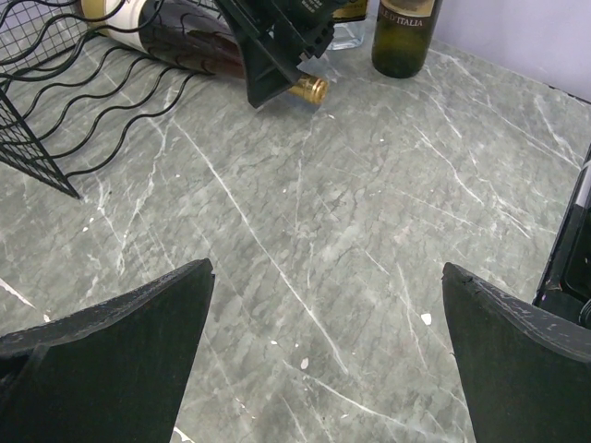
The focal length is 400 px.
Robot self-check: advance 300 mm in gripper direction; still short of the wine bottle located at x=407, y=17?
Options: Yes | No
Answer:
Yes
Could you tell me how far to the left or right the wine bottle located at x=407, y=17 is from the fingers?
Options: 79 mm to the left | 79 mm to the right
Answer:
79 mm to the right
